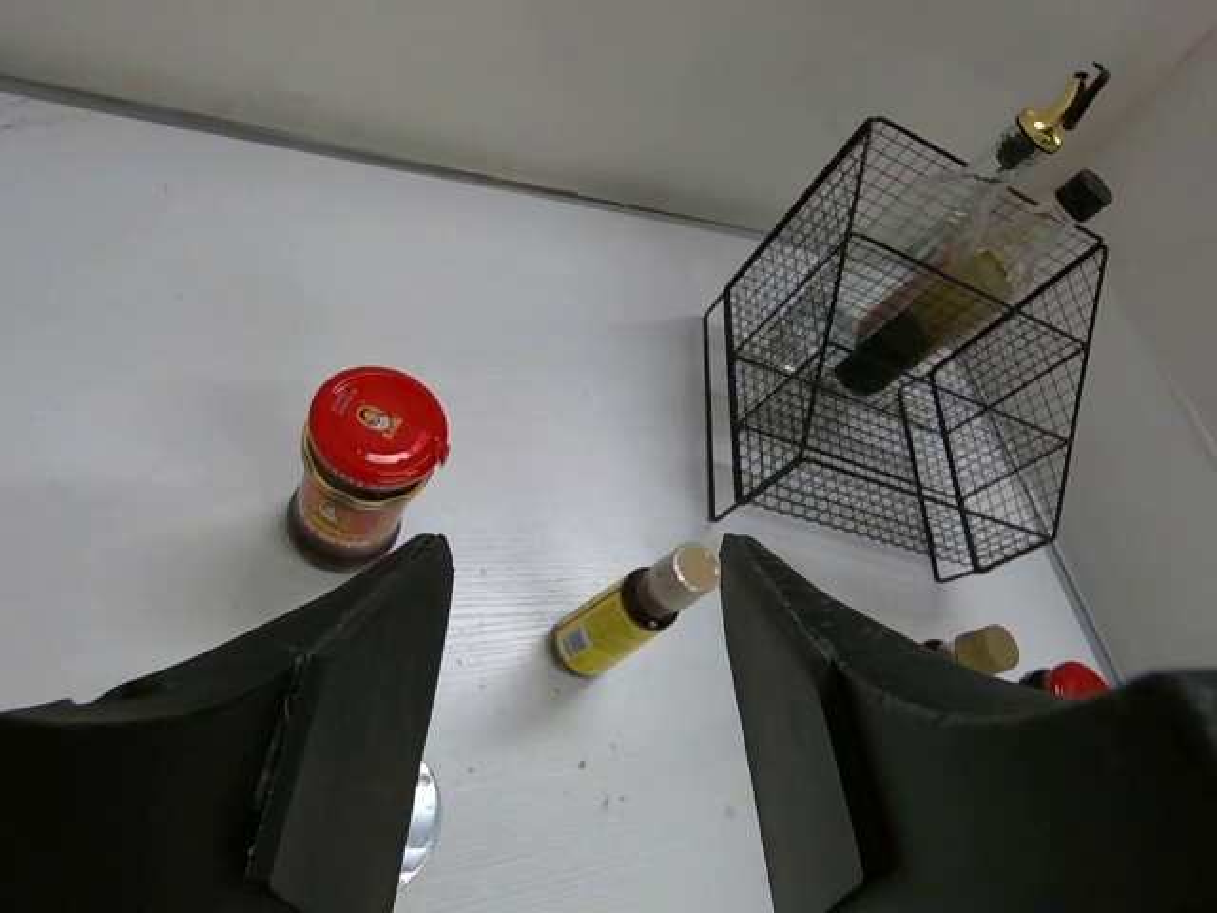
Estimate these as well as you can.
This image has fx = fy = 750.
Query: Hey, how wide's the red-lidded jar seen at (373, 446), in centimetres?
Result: 5.7 centimetres
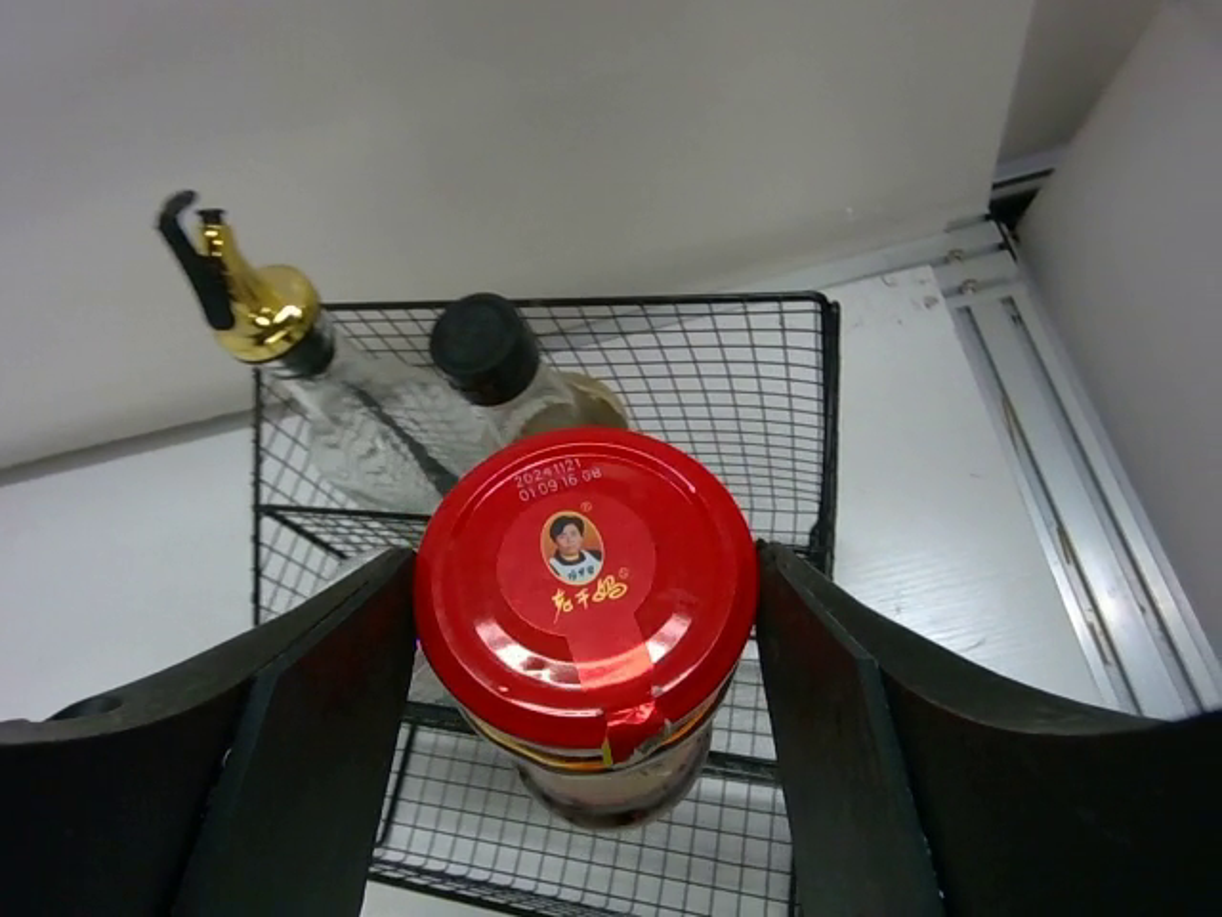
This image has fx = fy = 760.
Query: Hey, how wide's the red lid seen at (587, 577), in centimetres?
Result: 5.9 centimetres
